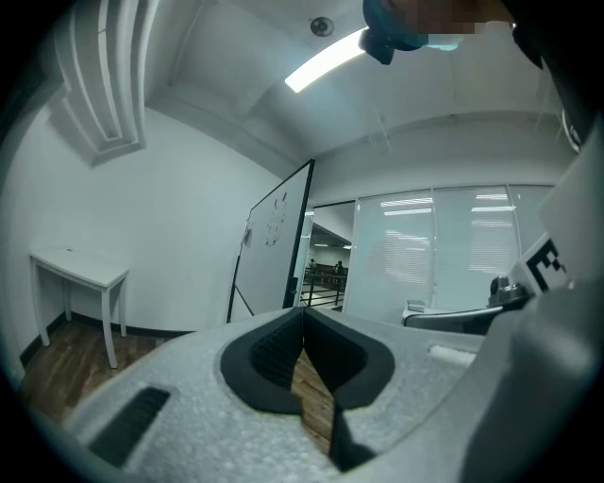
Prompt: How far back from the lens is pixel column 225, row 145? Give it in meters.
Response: 1.582 meters.

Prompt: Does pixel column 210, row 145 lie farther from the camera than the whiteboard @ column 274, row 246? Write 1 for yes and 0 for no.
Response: 1

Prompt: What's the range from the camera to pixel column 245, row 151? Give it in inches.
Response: 74.1 inches.

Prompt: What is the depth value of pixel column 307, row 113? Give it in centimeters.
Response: 183.8 centimeters.

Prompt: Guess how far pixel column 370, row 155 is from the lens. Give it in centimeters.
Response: 219.7 centimeters.

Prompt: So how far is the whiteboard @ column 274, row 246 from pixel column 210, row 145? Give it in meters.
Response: 1.745 meters.

